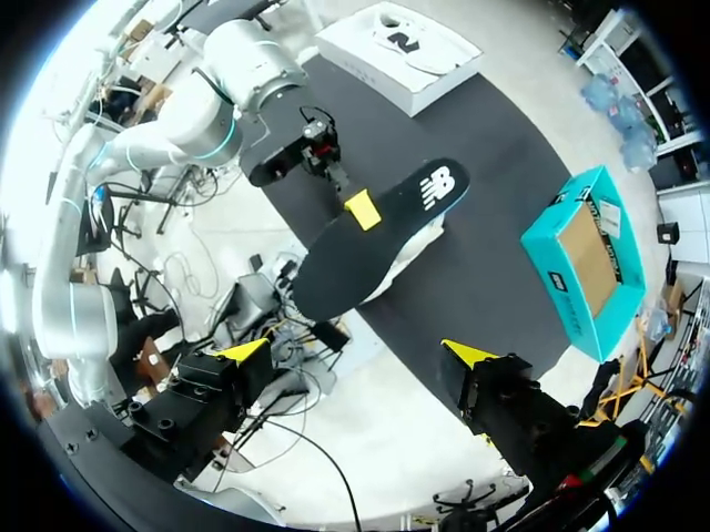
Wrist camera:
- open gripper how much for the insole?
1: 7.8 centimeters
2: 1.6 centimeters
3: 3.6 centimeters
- 1
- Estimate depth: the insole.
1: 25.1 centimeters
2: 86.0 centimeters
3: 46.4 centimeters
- 1
